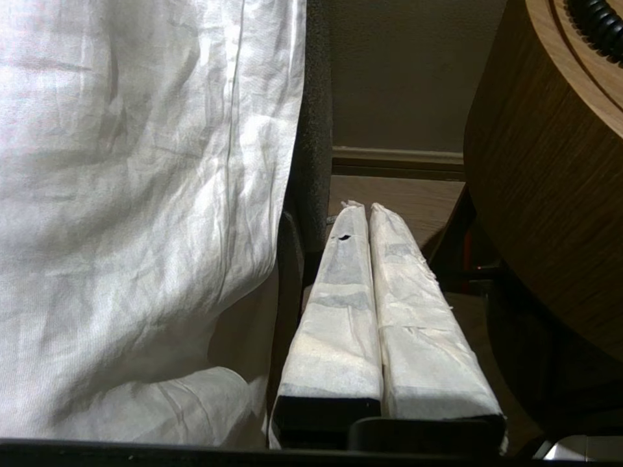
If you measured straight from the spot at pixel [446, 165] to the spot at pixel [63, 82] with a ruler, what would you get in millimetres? 819
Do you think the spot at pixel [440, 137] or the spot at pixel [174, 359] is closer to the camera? spot at pixel [174, 359]
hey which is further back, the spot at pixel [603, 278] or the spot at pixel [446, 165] spot at pixel [446, 165]
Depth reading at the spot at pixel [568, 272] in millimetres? 266
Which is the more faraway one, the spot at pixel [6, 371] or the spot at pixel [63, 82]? spot at pixel [63, 82]
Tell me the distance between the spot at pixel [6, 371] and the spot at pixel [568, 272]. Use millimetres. 291
